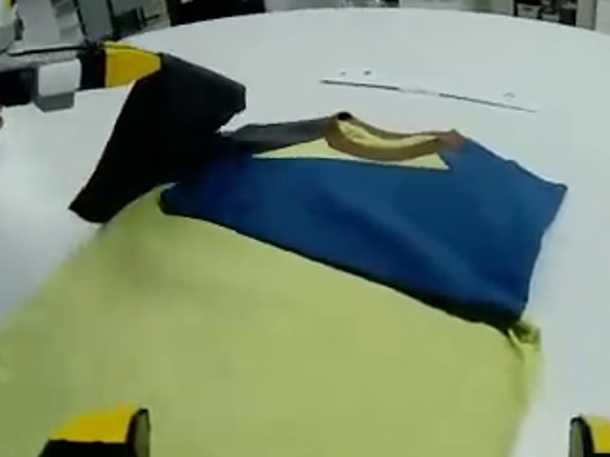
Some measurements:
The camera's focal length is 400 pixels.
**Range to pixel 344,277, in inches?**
9.6 inches

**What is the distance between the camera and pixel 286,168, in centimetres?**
34.9 centimetres

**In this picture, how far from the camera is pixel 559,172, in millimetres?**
291 millimetres

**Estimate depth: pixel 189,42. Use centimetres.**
104.8 centimetres

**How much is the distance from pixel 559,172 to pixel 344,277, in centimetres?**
21.2 centimetres

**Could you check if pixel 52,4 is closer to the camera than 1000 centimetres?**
Yes

